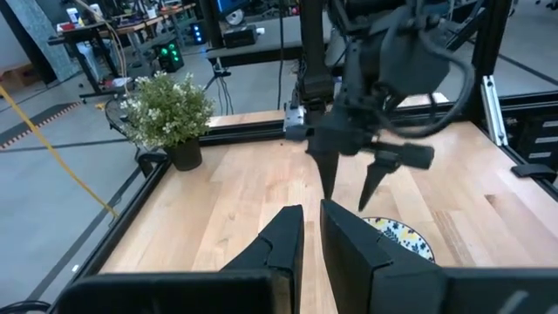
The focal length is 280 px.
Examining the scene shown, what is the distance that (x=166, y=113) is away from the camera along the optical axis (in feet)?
1.767

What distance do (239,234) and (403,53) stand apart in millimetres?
364

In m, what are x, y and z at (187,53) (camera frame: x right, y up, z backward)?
(-1.734, 1.953, -5.169)

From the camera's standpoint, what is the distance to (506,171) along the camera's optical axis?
502 millimetres

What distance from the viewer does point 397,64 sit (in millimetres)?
245

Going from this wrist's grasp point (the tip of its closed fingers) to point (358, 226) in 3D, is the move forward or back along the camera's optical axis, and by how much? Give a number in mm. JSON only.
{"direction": "back", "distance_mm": 30}

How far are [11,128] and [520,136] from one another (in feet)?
16.687

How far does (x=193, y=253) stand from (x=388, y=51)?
1.312 feet

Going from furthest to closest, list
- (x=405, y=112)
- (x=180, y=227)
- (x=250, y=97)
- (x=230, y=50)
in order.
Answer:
1. (x=250, y=97)
2. (x=230, y=50)
3. (x=405, y=112)
4. (x=180, y=227)

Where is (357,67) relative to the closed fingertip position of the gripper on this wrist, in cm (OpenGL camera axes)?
(7.1, 11.7, -19.0)

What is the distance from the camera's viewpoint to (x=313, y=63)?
617mm

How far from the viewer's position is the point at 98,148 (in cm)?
282.5

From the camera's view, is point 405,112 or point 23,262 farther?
point 23,262

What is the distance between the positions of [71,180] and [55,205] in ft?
1.070

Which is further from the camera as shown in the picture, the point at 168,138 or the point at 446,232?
the point at 168,138

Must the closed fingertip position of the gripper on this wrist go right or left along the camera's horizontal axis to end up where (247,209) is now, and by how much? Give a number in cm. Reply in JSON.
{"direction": "left", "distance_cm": 7.3}

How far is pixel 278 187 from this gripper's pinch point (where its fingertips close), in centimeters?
45.7

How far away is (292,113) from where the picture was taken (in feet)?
2.522

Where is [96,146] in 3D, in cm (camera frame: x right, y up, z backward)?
(-188.6, 13.1, -285.5)

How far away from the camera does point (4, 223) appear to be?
201.4cm

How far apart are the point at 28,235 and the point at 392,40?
249.6cm

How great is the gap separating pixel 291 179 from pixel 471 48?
488 millimetres

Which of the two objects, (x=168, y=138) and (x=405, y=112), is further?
(x=405, y=112)

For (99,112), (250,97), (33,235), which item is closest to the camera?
(33,235)

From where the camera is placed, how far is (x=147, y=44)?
4358mm

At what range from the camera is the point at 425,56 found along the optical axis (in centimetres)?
24.4

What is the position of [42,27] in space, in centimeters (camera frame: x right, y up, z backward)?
(-366.6, 203.0, -428.6)
